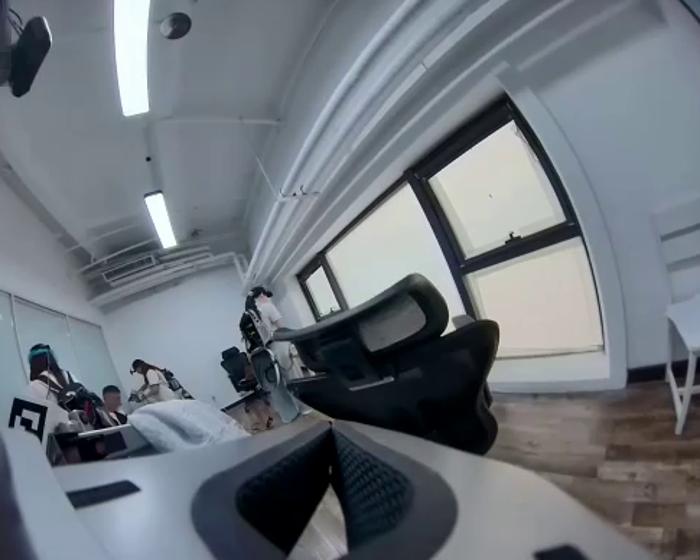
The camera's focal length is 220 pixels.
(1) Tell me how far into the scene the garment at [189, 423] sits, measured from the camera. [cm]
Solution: around 14.8 cm
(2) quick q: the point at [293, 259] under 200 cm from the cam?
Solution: no
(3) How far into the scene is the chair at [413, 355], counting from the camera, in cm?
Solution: around 38.1 cm
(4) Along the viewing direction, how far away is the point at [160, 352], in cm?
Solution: around 281.8 cm
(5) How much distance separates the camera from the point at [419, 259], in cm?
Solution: around 193.0 cm
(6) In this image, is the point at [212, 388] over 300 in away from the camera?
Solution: no
